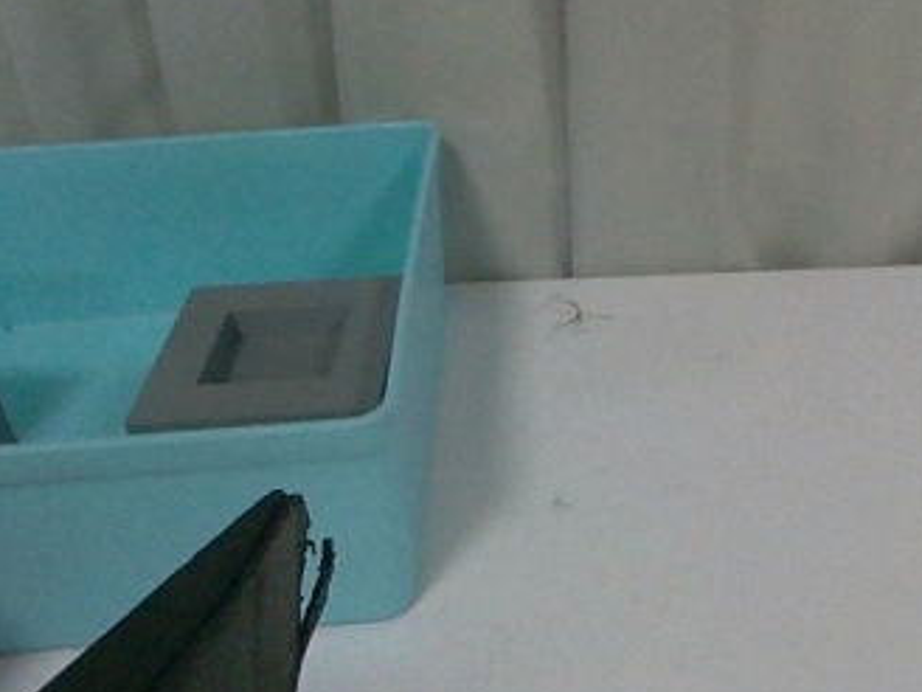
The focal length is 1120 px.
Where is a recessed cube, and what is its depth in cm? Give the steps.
Pixel: (251, 350)
Edges: (159, 360), (391, 343)
Apparent size = √((391 - 159)² + (360 - 343)²) = 233 px
Physical size ≈ 8.8 cm
Depth = focal length · physical size / apparent size = 1120 · 8.8 / 233 = 42.3 cm
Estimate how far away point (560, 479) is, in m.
0.49
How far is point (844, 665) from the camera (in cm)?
40.0
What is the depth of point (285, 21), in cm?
53.8
